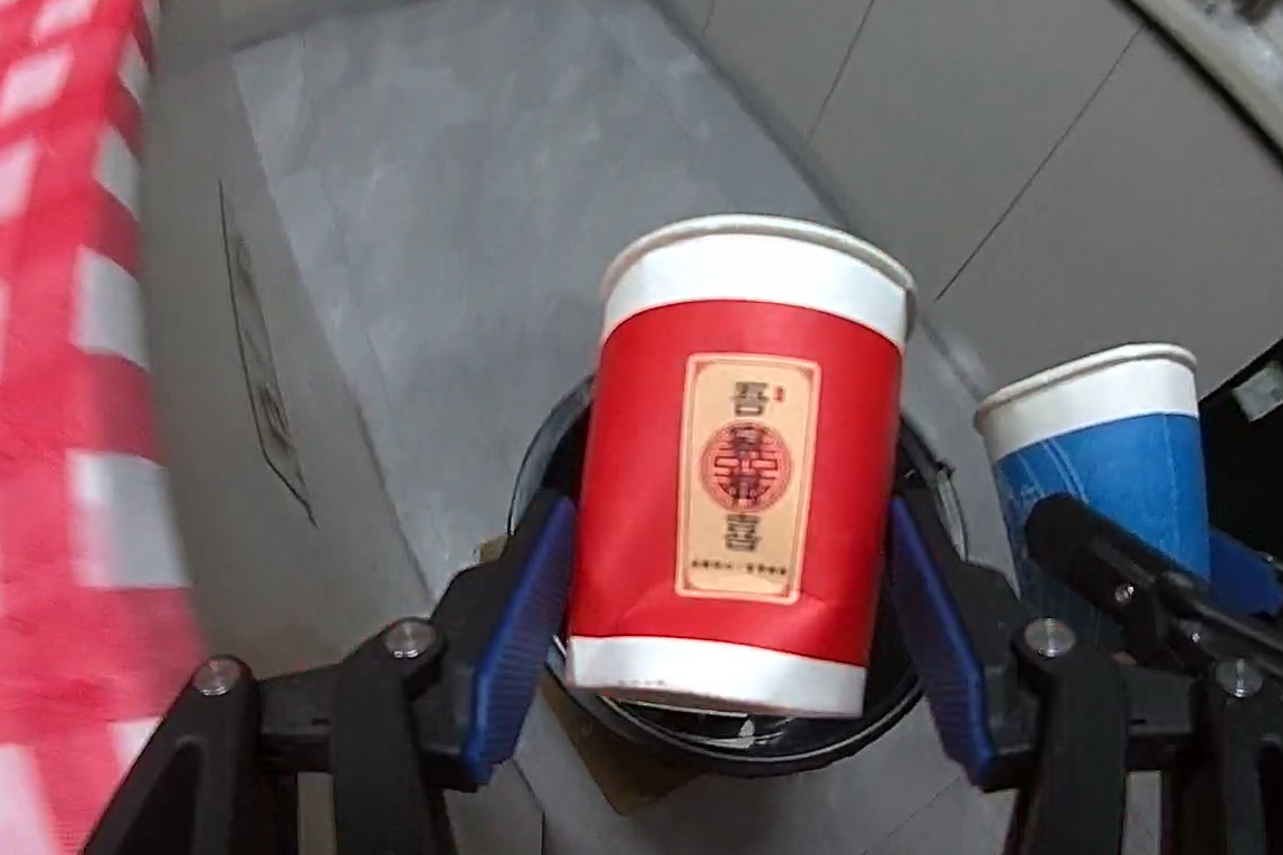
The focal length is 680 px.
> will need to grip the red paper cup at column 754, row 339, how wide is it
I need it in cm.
5.2 cm
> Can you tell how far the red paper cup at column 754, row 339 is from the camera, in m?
0.111 m
